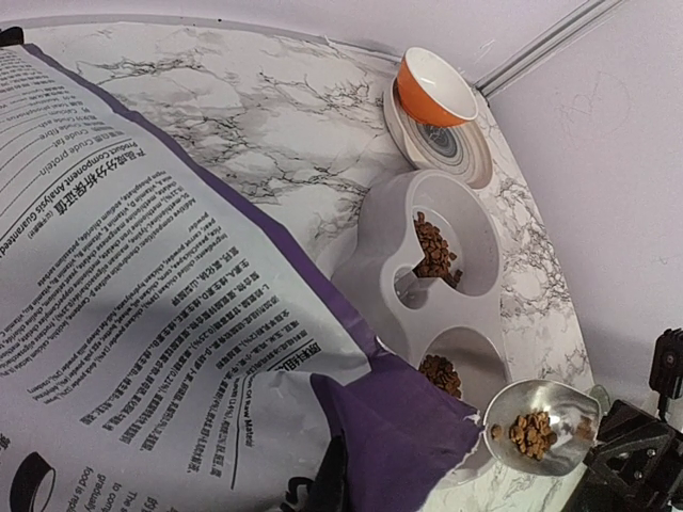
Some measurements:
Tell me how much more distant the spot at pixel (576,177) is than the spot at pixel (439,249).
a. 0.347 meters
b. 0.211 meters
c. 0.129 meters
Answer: b
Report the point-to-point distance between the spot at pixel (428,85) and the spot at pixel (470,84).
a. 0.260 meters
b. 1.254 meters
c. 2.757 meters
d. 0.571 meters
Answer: a
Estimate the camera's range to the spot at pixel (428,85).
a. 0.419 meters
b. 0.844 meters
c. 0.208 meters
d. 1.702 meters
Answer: a
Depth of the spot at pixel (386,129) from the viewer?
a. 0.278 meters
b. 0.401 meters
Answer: b
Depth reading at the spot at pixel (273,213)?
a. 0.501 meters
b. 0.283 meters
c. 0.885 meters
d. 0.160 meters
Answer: b
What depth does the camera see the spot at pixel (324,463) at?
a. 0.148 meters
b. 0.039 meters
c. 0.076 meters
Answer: c
